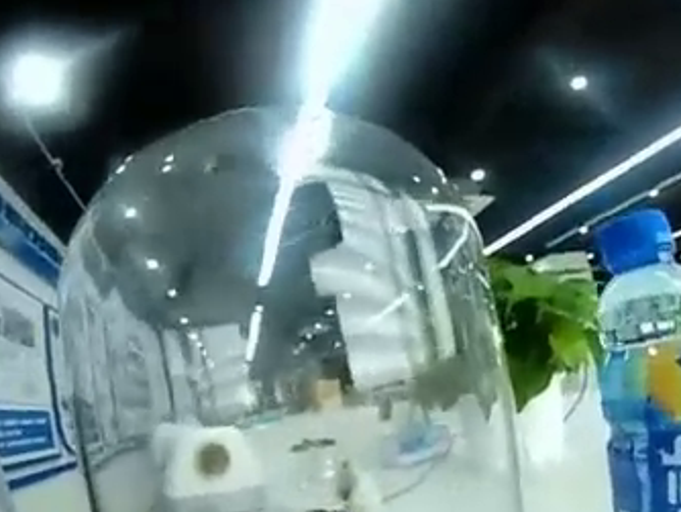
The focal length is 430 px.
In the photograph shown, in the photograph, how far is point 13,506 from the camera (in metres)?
0.990

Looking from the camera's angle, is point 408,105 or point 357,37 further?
point 408,105

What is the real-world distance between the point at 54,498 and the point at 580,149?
15.835 ft

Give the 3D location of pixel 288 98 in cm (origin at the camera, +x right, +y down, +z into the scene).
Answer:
(-32.2, -104.6, 269.7)

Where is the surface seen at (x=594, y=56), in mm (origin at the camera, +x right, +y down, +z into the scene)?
(1759, -1537, 2457)

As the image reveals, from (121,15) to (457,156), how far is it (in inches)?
108.28

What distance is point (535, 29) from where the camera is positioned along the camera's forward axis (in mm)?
2319

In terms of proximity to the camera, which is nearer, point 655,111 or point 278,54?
point 278,54

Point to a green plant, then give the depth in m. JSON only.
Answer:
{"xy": [549, 327], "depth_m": 0.512}

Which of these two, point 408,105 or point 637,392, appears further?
point 408,105

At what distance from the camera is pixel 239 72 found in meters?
2.431

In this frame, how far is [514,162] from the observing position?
3647 mm

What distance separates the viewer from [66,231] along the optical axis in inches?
121.93

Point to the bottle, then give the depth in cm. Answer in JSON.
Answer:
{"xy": [665, 449], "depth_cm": 12.6}

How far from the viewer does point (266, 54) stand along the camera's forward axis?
2338 millimetres

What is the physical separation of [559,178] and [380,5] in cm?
263.0

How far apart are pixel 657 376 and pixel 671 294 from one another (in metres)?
0.036

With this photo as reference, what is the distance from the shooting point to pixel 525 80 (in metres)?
2.750

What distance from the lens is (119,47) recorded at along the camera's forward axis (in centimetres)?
203.5
